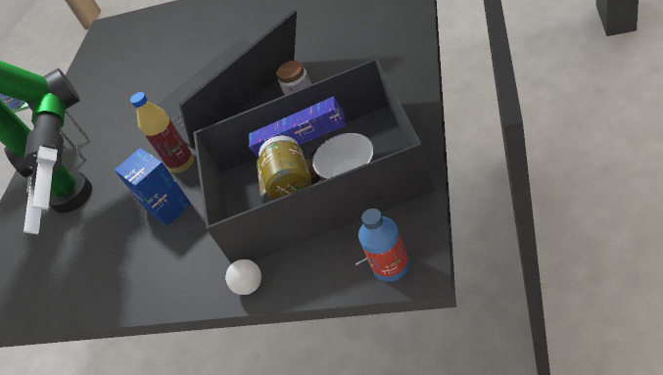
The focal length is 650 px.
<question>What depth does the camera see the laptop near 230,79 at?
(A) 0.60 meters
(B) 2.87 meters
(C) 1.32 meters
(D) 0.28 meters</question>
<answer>(C)</answer>
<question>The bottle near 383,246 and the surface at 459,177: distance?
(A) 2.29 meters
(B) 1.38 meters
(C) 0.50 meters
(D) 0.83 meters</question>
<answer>(B)</answer>
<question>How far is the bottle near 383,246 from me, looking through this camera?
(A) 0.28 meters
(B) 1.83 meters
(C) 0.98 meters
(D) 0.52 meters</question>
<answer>(C)</answer>
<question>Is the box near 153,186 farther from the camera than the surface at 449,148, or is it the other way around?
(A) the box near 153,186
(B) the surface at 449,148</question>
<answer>(B)</answer>
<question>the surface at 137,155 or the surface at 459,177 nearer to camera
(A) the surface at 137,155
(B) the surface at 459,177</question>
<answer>(A)</answer>
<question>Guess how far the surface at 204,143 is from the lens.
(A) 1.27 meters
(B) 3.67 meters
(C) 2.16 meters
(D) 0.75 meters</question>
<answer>(A)</answer>
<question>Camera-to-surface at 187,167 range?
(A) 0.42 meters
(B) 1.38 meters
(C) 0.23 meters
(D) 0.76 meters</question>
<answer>(B)</answer>
